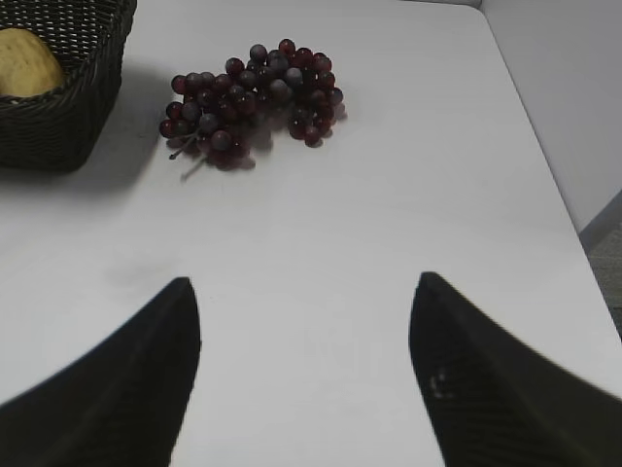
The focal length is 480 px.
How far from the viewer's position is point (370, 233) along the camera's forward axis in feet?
1.377

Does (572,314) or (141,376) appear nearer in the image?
(141,376)

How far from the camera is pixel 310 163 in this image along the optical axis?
1.527ft

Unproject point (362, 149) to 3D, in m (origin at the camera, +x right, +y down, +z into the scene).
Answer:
(0.051, -0.068, 0.485)

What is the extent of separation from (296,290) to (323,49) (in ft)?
1.099

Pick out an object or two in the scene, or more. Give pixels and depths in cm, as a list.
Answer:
- basket [58,121]: 36.6 cm
- mango [28,63]: 40.6 cm

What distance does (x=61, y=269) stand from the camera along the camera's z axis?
0.375 m

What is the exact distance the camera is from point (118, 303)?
0.361 m

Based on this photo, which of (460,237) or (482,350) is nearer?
(482,350)

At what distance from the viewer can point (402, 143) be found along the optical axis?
0.495 meters

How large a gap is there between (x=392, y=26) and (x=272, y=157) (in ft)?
0.944

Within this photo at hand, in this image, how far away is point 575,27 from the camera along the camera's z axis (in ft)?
1.524

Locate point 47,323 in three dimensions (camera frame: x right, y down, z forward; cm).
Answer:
(-19.2, 7.8, 34.8)

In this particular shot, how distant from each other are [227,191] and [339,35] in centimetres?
29.0

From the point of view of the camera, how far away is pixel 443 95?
0.548 meters

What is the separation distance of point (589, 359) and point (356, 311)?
18.0cm

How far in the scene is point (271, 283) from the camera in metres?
0.382
